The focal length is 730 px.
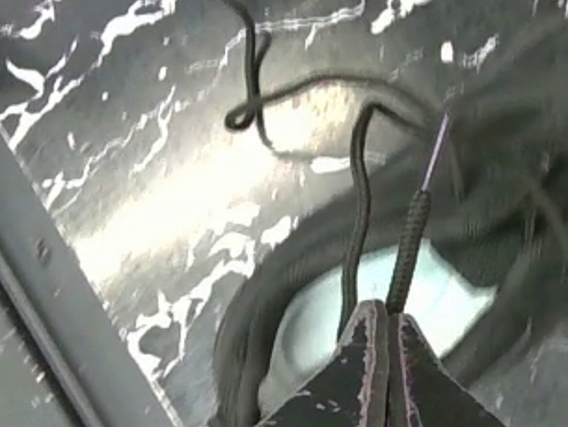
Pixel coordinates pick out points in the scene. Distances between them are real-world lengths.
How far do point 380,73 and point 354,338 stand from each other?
22.6 cm

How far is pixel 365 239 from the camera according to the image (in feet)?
0.76

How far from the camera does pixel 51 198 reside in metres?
0.36

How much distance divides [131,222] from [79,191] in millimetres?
30

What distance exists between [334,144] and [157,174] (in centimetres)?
8.4

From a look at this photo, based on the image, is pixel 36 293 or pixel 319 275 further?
pixel 36 293

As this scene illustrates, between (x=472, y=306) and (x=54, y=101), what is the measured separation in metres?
0.23

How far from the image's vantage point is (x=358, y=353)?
114 mm

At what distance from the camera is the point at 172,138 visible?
35.2 centimetres

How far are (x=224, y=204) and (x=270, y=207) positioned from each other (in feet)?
0.07

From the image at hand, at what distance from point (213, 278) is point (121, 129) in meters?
0.08

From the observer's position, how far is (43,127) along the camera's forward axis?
36.8 centimetres

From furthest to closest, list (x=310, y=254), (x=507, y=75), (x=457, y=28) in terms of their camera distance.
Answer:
(x=457, y=28) > (x=507, y=75) > (x=310, y=254)

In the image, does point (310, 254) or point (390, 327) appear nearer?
point (390, 327)

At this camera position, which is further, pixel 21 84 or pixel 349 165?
pixel 21 84

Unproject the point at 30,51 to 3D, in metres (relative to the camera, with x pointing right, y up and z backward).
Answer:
(-0.120, 0.077, -0.373)

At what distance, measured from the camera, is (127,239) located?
0.35 meters

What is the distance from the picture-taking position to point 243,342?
0.735 feet

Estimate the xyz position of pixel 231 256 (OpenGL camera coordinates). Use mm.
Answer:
(-23, -20, -342)

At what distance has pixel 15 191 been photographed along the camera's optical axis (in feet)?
1.22

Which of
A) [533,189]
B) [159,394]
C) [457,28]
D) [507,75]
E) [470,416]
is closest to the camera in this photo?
[470,416]

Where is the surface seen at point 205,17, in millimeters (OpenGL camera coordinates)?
(-35, 91, -352)

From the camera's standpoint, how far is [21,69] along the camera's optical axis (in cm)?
37.3
